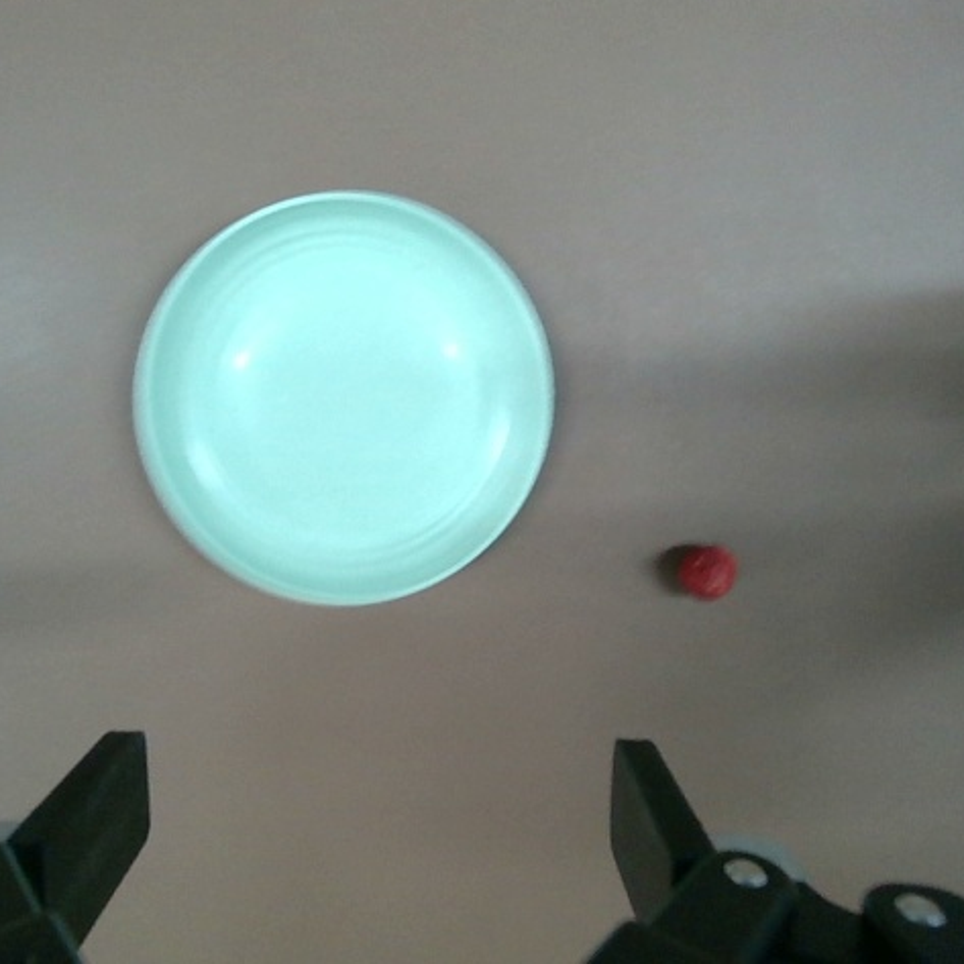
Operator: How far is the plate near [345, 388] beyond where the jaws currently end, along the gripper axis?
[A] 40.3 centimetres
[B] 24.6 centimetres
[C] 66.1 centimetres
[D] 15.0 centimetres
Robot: B
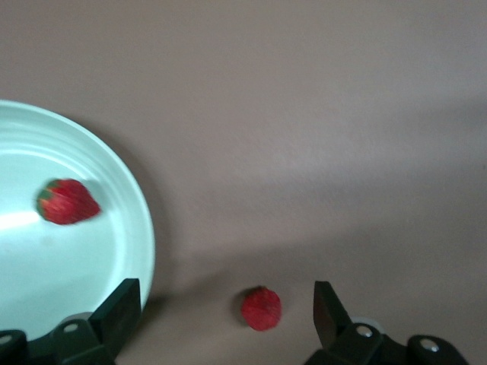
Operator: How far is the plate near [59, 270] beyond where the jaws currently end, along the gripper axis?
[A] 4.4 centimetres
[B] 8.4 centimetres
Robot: A
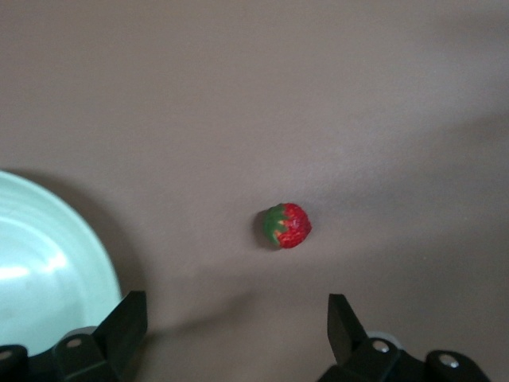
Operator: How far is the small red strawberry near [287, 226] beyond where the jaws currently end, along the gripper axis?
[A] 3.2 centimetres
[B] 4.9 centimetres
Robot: B
